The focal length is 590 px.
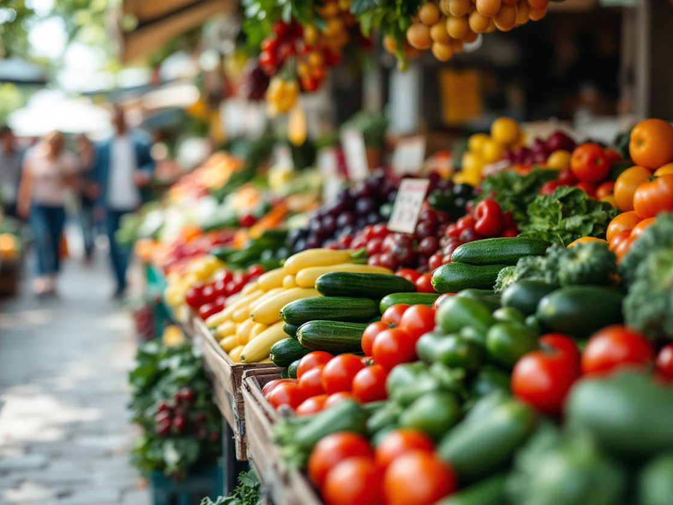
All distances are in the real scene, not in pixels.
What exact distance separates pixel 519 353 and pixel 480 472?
33 centimetres

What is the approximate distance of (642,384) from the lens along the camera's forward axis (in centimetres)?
107

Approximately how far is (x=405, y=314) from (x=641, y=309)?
73cm

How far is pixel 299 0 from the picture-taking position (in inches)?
139

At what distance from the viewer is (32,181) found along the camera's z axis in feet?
28.9

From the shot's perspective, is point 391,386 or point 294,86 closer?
point 391,386

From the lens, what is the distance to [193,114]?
12.8m

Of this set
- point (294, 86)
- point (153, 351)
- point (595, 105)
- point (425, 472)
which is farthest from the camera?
point (595, 105)

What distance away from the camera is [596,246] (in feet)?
5.33

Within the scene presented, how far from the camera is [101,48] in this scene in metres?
17.8

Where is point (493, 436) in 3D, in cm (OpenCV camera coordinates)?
(31, 37, 118)

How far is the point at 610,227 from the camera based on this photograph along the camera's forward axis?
7.52 feet

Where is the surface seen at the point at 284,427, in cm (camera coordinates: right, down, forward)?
(-14, 46, 153)

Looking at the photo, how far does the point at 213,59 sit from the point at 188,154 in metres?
2.91

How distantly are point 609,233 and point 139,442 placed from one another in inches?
104

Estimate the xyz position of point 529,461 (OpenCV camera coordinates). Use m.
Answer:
(0.35, 0.38, 1.07)

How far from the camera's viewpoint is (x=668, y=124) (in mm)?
2608

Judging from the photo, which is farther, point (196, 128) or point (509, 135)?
point (196, 128)

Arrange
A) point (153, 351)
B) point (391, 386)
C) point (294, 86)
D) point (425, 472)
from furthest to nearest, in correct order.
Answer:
1. point (294, 86)
2. point (153, 351)
3. point (391, 386)
4. point (425, 472)

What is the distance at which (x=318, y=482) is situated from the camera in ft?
4.52

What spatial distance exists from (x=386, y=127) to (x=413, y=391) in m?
5.32

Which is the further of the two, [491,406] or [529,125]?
[529,125]

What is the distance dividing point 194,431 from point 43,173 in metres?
6.97
